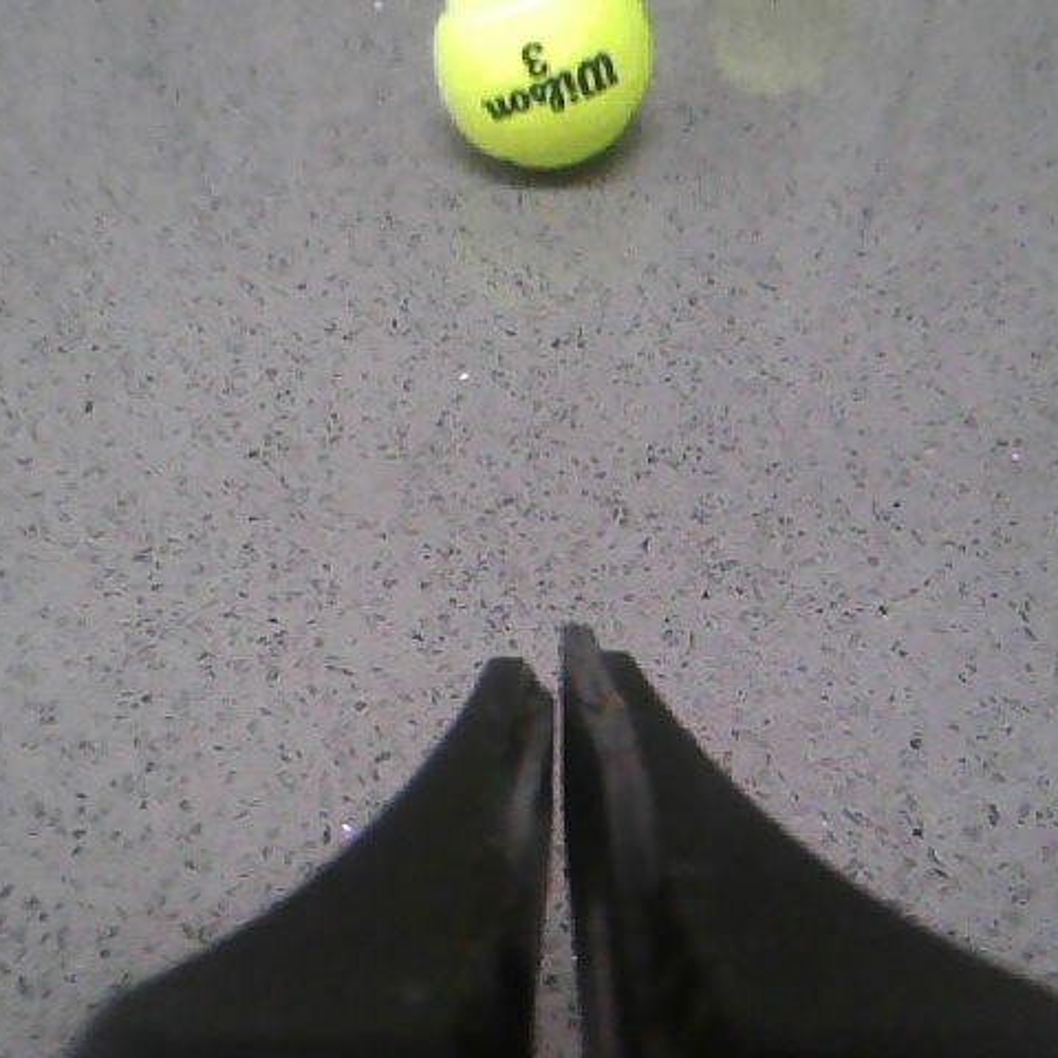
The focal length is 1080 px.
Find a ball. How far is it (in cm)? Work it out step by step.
Location: (541, 78)
Opposite edges: (439, 84), (646, 84)
Span in pixels = 646 - 439 = 207 px
Actual span ≈ 6.4 cm
Distance from the camera = focal length * actual span / span in pixels = 1080 * 6.4 / 207 = 33.4 cm
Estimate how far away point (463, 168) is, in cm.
36.2
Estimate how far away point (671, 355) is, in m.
0.30
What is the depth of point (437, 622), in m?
0.25
